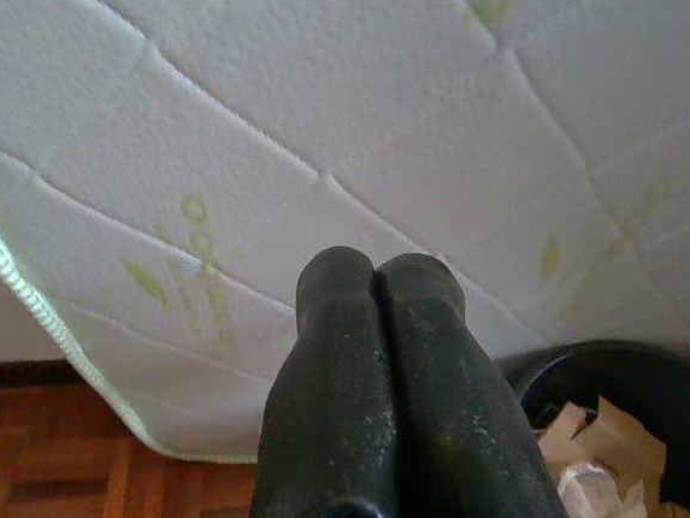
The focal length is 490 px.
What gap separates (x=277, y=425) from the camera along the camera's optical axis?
61 millimetres

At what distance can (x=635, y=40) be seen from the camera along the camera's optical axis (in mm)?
233

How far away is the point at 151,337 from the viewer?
39.4 cm

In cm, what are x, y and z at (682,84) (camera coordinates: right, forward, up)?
(17.7, 25.6, 9.2)

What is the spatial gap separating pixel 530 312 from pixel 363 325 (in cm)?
39.1

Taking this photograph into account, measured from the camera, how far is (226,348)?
16.53 inches

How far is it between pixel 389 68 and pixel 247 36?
0.220 feet

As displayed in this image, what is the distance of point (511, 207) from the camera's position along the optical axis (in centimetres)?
31.6

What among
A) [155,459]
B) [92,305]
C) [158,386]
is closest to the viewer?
[92,305]

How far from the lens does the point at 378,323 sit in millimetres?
73

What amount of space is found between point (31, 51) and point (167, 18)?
0.062 m

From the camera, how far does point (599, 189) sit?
12.30 inches

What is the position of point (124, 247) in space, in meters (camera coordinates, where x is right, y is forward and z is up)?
(-0.142, 0.308, 0.007)

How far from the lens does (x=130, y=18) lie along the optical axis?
19.9cm

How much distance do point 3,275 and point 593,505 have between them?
1.890ft

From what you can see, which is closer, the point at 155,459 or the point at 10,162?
the point at 10,162

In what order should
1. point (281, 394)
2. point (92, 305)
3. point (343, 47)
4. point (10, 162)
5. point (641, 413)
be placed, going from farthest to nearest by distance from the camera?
point (641, 413), point (92, 305), point (10, 162), point (343, 47), point (281, 394)

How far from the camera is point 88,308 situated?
0.355 metres

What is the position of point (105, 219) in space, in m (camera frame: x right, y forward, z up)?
(-0.144, 0.288, 0.023)

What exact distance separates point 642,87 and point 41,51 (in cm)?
29.1

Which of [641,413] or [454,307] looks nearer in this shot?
[454,307]

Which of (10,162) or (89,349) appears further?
(89,349)

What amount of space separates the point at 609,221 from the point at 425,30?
0.677ft
